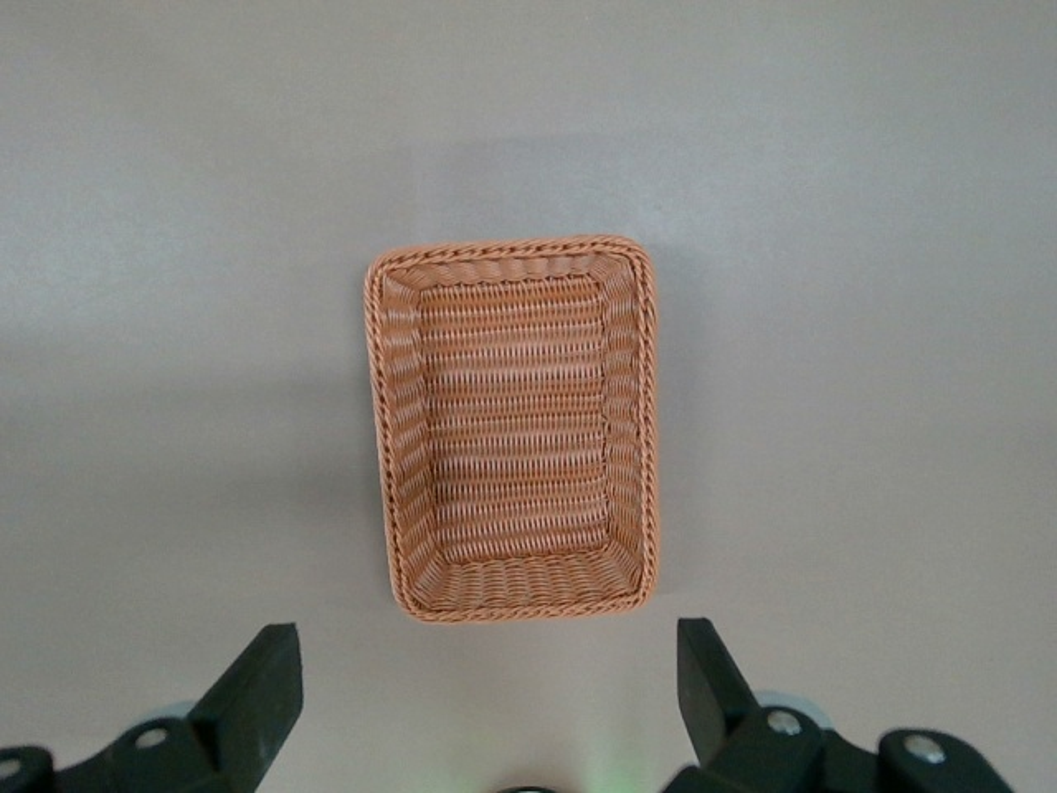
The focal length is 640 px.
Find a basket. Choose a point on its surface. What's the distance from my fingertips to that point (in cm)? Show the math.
Where the fingertips would meet: pixel (490, 631), depth ~ 16.4 cm
Basket: pixel (512, 347), depth ~ 60.6 cm
Forward = object depth - fingertip depth = 60.6 - 16.4 = 44.2 cm
Right of the fingertips ~ -0.8 cm
Down from the fingertips ~ -10.8 cm
Distance = sqrt(forward**2 + right**2 + down**2) = sqrt(44.2**2 + (-0.8)**2 + (-10.8)**2) = 45.5 cm
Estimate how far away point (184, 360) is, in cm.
61.2
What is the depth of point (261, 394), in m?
0.617
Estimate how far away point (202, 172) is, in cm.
58.1
